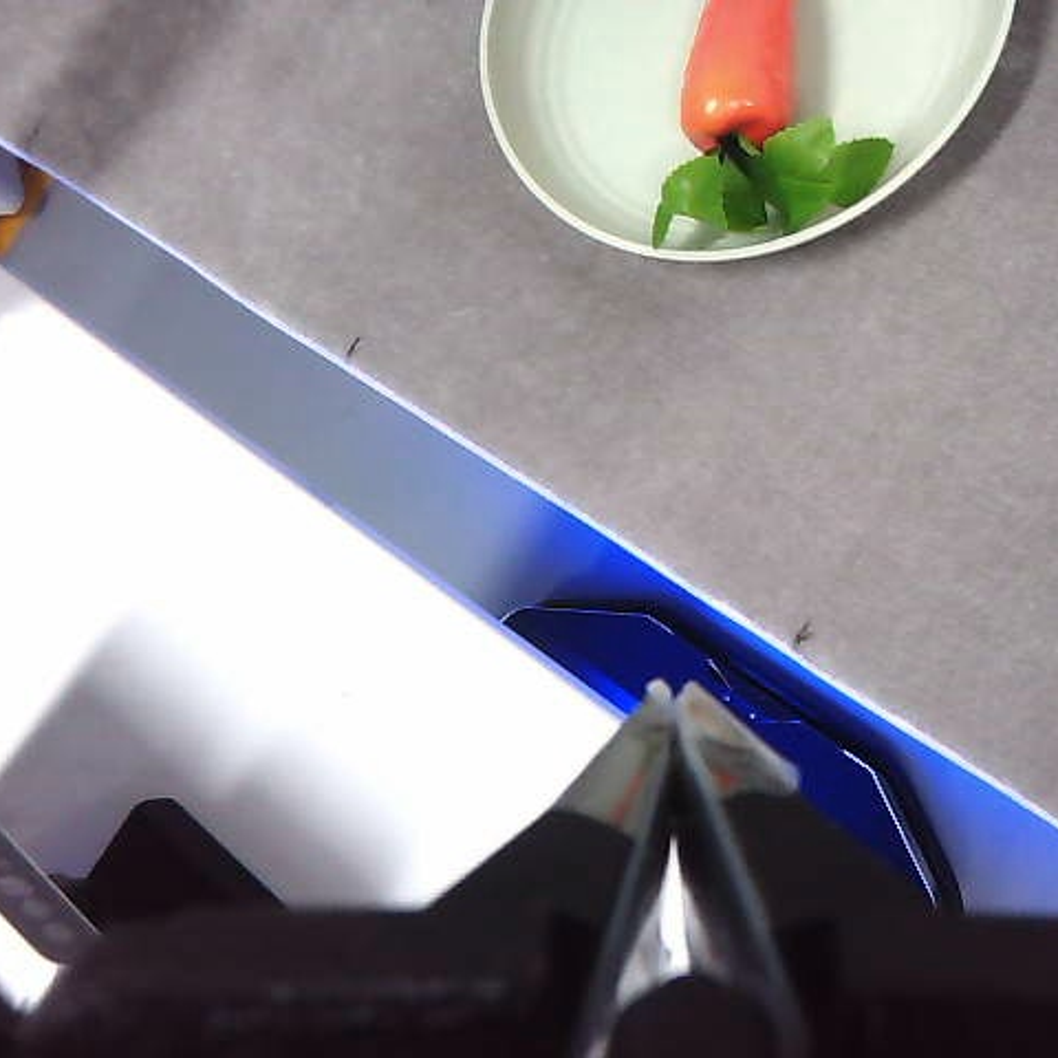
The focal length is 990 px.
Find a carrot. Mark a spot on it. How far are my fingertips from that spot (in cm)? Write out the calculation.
Where the fingertips would meet: at (675, 717), depth ≈ 13.4 cm
Carrot: at (739, 67), depth ≈ 34.6 cm
Ahead = object depth - fingertip depth = 34.6 - 13.4 = 21.2 cm
Right of the fingertips ≈ 2.2 cm
Down from the fingertips ≈ -18.5 cm
Straight-line distance = √(ahead² + right² + down²) = √(21.2² + 2.2² + (-18.5)²) = 28.2 cm
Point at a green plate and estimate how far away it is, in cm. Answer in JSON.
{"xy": [594, 111], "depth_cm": 40.2}
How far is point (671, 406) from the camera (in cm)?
37.1
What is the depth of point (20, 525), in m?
0.44
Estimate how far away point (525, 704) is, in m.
0.36
